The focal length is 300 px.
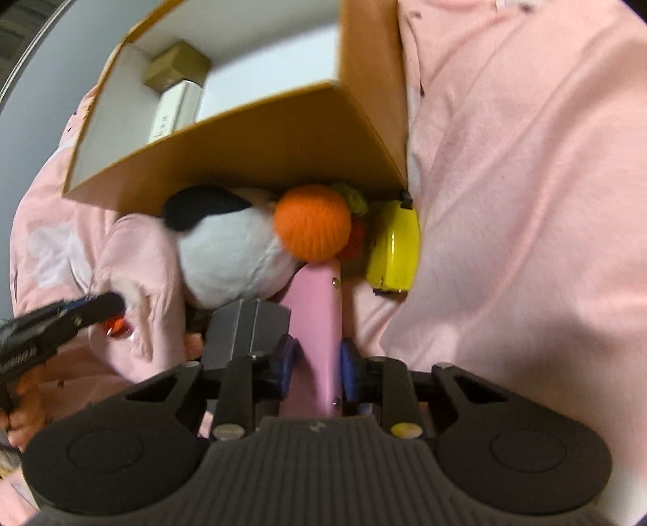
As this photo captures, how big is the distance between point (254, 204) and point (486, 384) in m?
0.146

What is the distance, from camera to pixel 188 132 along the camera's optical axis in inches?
4.58

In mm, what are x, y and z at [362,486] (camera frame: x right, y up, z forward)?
(8, -36, 42)

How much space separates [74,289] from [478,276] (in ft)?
1.275

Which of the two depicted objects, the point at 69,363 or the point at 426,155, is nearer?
the point at 426,155

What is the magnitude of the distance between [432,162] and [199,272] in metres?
0.152

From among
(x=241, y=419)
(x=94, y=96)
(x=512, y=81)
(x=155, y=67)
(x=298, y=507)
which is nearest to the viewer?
(x=298, y=507)

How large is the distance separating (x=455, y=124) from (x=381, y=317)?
0.126 meters

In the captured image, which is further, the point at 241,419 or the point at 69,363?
the point at 69,363

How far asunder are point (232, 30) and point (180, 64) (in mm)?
71

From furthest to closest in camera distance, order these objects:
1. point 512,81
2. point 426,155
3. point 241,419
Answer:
point 426,155, point 512,81, point 241,419

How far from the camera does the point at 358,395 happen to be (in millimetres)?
93

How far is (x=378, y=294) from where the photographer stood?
0.635 ft

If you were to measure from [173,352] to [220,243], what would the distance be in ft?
0.288

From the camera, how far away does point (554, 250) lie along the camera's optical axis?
0.234ft

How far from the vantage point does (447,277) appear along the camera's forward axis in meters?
0.123

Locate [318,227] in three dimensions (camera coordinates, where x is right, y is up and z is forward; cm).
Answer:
(0.1, 2.3, 15.3)

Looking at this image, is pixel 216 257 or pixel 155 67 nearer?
pixel 216 257

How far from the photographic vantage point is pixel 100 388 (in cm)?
23.2

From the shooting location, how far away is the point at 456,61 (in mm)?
140

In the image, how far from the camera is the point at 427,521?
33 mm

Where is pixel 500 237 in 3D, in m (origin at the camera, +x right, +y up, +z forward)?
(0.067, 0.013, 0.096)

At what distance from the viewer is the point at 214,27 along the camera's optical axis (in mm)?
238
